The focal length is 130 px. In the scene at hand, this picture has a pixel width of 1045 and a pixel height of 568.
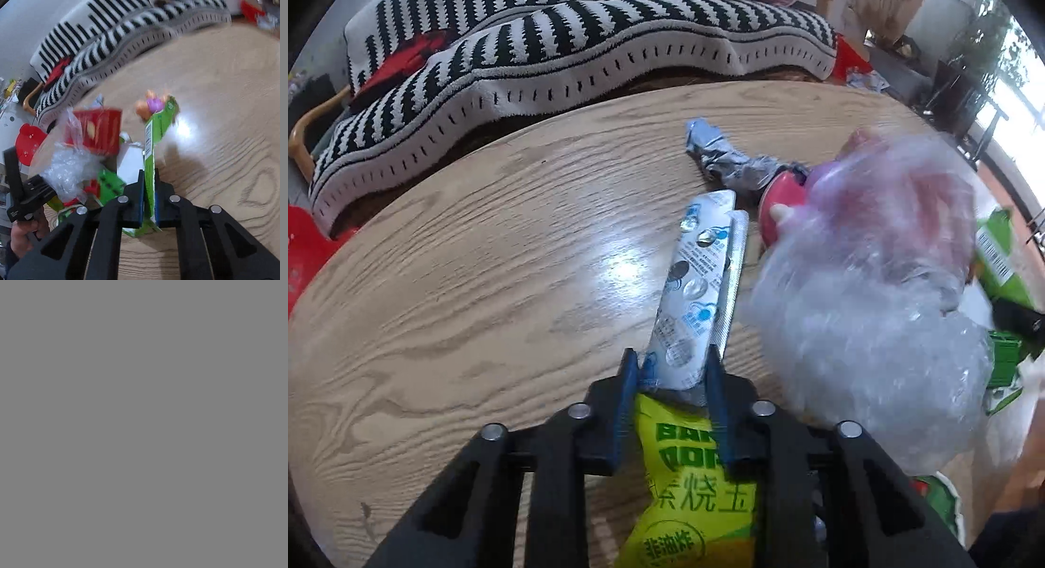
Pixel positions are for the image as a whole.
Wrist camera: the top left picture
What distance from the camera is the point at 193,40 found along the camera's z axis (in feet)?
0.83

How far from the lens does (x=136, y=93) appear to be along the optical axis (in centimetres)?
26.5

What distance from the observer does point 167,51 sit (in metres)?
0.28

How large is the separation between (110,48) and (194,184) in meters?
0.74

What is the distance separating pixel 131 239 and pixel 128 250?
0.02m

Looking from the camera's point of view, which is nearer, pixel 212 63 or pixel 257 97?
pixel 257 97

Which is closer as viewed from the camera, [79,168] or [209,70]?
[79,168]

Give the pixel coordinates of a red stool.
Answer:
[29, 144]

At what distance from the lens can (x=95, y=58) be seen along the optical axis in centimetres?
61.6

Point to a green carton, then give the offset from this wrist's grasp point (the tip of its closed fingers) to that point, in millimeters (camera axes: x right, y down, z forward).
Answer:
(154,138), offset (3, -39, -16)

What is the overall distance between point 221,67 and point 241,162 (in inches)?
6.78

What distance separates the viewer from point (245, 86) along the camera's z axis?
0.472ft

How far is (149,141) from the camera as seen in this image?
0.11 meters

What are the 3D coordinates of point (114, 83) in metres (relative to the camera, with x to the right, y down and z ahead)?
(-0.071, -0.155, 0.336)

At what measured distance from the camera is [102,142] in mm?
164

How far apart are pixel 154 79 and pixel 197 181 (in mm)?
213

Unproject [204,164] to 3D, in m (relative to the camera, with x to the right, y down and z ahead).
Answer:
(0.077, 0.030, 0.143)

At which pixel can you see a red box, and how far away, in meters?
[98,131], 0.165 meters

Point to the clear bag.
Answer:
[70, 164]

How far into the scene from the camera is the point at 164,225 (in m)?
0.07

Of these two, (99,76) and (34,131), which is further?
(34,131)
